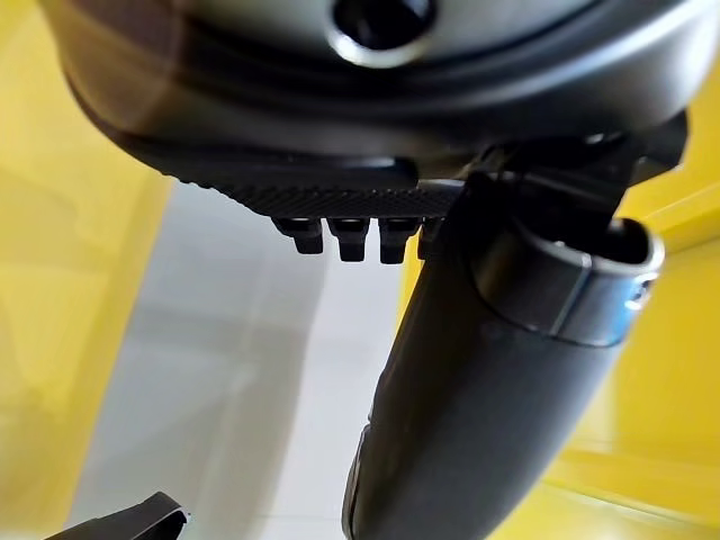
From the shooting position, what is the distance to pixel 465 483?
75 mm

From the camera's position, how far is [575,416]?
0.219 feet

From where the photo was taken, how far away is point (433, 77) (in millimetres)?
45

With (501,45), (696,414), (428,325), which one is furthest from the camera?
(696,414)

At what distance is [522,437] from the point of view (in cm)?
6.7

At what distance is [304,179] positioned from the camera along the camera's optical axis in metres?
0.062

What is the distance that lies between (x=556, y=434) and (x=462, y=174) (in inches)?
2.12

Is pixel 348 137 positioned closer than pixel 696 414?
Yes

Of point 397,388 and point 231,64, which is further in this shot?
point 397,388

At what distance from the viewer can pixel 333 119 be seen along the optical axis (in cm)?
5.0

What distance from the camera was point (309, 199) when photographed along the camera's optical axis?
0.246 feet

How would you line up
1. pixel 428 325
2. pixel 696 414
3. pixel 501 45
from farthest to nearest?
pixel 696 414 → pixel 428 325 → pixel 501 45

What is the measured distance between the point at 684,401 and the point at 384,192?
0.174 m

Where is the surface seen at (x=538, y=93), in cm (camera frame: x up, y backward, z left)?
(2.4, -4.4, -2.1)

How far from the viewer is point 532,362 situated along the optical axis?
59 mm

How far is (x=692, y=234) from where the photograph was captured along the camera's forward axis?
0.506 ft

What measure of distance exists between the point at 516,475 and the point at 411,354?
3.4 centimetres

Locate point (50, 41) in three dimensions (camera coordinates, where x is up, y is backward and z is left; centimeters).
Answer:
(11.4, -15.6, 15.4)

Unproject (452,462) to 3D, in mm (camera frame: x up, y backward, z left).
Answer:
(-38, -72, -16)

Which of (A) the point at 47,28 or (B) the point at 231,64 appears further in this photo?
(A) the point at 47,28

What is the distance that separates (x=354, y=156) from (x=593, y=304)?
44mm

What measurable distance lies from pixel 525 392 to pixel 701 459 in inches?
5.59
